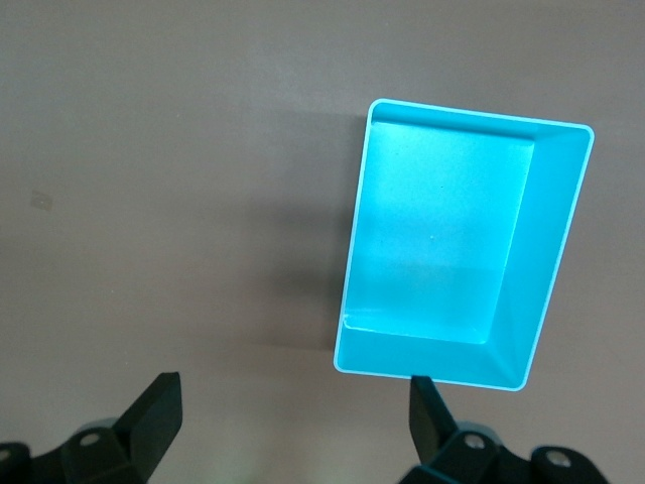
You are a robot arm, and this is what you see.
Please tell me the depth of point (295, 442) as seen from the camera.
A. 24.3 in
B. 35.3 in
A.

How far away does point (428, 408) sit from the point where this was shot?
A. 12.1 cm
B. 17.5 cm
A.

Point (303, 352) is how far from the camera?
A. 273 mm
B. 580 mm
B.

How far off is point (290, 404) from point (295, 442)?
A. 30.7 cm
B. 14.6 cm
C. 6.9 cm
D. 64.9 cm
C.

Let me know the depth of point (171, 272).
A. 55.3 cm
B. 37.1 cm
A.

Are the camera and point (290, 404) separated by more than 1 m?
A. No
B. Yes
A.

